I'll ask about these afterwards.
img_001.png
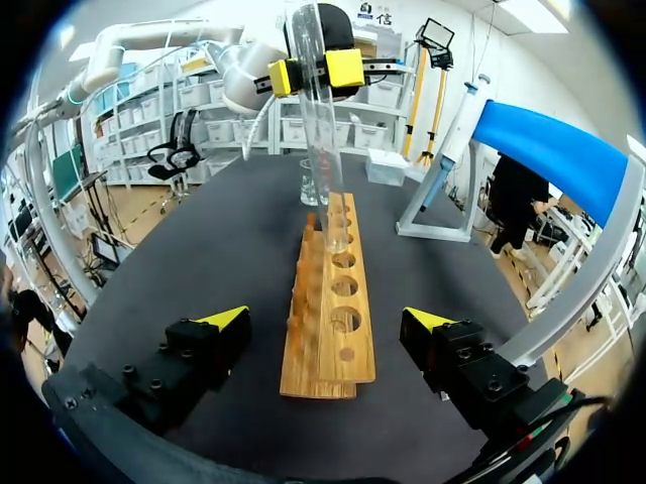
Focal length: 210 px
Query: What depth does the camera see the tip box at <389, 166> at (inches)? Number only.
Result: 20.8
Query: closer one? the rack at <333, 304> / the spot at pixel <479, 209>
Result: rack at <333, 304>
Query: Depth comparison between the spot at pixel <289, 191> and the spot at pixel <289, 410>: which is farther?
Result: spot at pixel <289, 191>
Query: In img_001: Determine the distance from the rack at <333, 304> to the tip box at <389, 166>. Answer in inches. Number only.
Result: 18.7
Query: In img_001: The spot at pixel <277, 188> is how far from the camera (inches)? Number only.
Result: 19.3
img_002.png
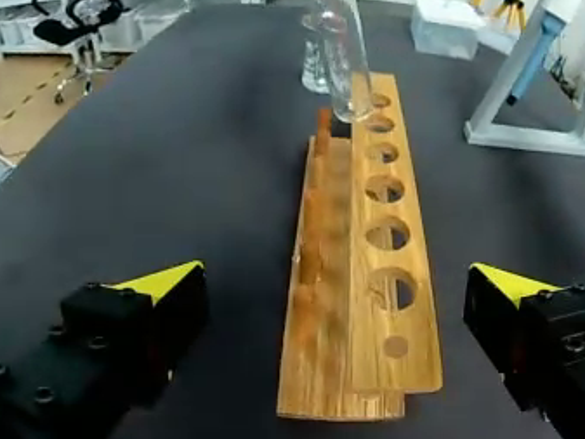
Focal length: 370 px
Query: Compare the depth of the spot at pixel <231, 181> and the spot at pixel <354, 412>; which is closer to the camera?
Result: spot at pixel <354, 412>
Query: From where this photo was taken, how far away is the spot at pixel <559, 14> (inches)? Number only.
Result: 7.4
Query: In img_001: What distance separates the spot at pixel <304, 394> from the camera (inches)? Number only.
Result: 5.7
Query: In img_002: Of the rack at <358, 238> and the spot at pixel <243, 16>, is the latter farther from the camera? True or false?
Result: True
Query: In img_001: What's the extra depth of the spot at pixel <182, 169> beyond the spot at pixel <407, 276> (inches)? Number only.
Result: 46.3
